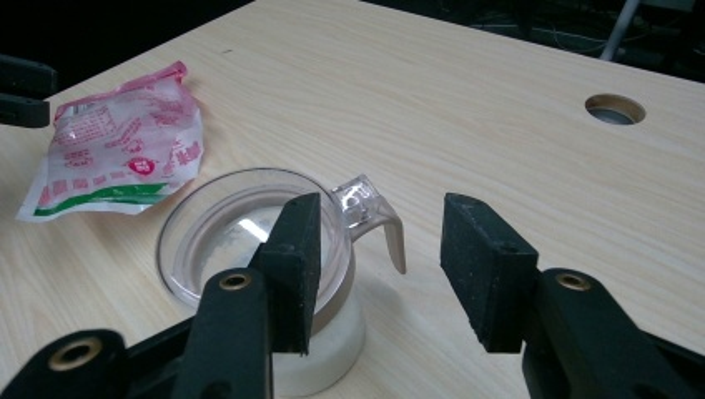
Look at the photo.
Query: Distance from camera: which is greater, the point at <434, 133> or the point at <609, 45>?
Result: point at <609, 45>
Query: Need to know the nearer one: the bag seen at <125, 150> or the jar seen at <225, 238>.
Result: jar
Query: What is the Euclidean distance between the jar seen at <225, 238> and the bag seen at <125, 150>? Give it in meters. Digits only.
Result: 0.204
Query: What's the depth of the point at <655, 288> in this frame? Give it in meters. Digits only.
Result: 0.225
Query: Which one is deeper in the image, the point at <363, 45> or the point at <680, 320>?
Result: point at <363, 45>
